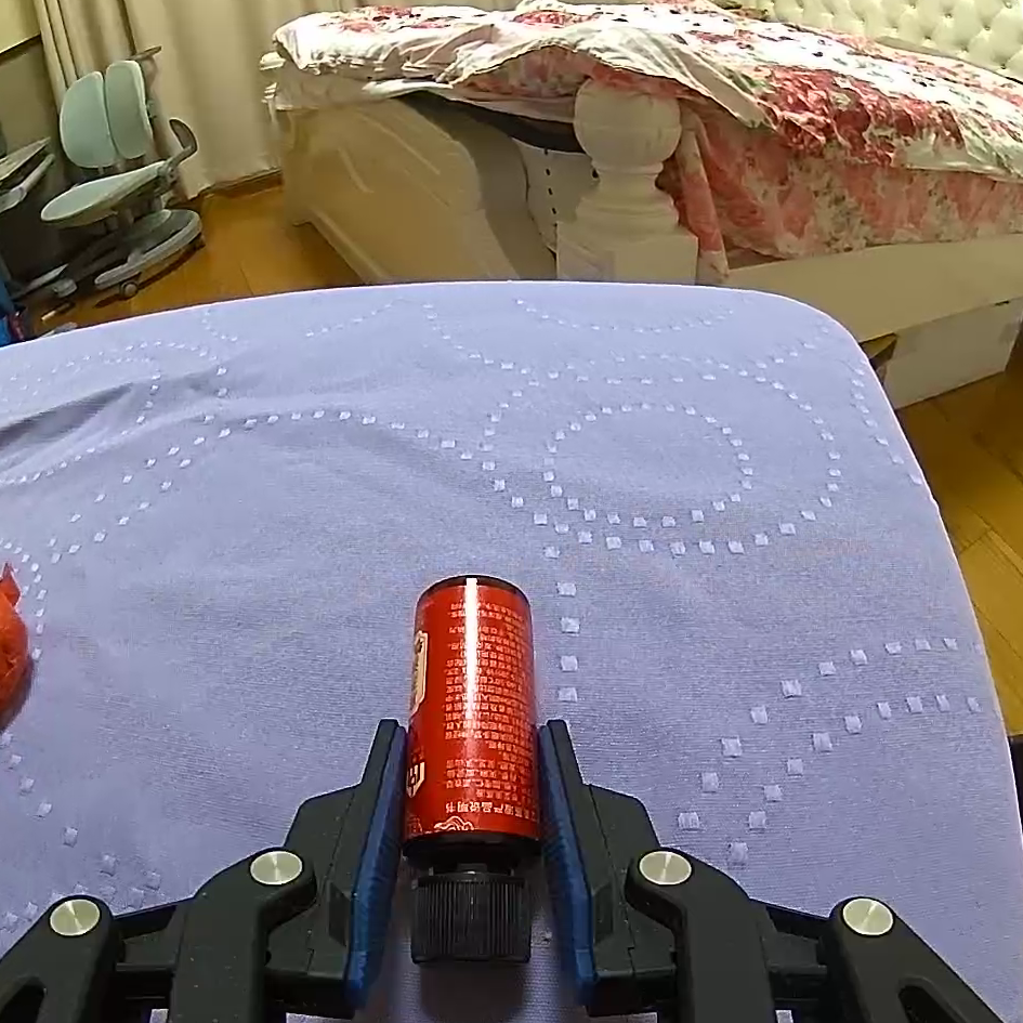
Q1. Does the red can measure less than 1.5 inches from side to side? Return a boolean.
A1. True

